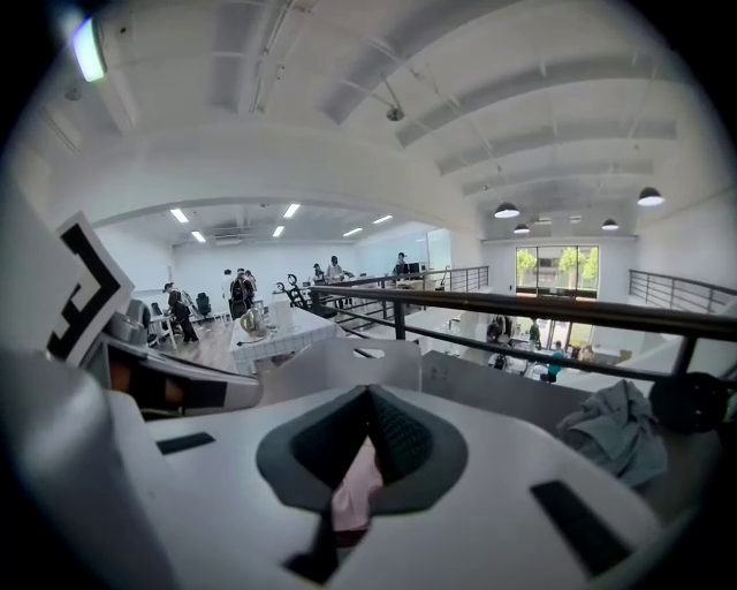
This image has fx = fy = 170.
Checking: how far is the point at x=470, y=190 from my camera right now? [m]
4.45 m
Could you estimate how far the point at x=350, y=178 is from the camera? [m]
2.37 m
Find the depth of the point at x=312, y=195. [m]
2.04 m
